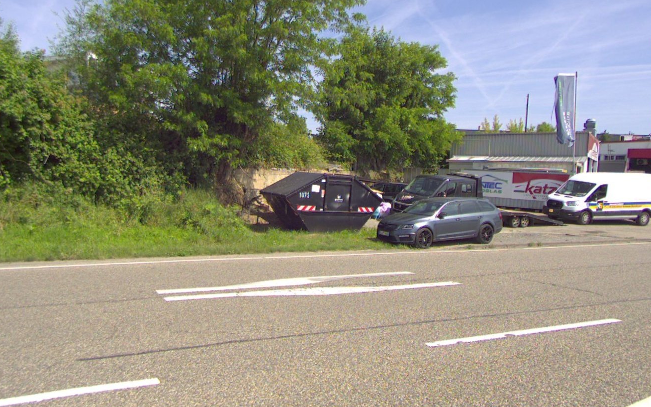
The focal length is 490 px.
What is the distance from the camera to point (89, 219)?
13052 mm

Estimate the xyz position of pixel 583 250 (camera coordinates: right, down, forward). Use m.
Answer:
(7.44, 1.29, 15.29)

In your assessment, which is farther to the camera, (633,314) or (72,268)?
(72,268)

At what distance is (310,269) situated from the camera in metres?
9.72

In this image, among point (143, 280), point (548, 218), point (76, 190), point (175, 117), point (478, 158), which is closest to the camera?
point (143, 280)

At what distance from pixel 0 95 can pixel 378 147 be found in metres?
21.8

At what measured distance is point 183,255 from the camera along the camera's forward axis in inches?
434

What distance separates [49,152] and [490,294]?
42.1 ft

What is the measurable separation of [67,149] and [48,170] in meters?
0.99

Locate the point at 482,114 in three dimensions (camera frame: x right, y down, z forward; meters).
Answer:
(18.79, -10.41, 62.10)

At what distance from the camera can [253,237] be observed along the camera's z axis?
47.0 ft

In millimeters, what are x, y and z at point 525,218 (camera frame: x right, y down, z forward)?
(9067, 651, 23722)

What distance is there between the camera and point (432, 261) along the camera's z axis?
1160cm

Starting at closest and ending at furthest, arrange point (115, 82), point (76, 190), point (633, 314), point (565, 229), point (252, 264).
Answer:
point (633, 314) → point (252, 264) → point (76, 190) → point (115, 82) → point (565, 229)

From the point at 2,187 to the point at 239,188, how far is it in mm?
8691

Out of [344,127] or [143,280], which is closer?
[143,280]

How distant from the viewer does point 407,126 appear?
1241 inches

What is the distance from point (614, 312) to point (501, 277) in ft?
8.76

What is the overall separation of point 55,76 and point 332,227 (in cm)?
999

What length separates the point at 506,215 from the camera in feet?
76.3

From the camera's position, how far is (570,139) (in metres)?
30.4

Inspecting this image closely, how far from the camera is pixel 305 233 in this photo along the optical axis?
15960 mm
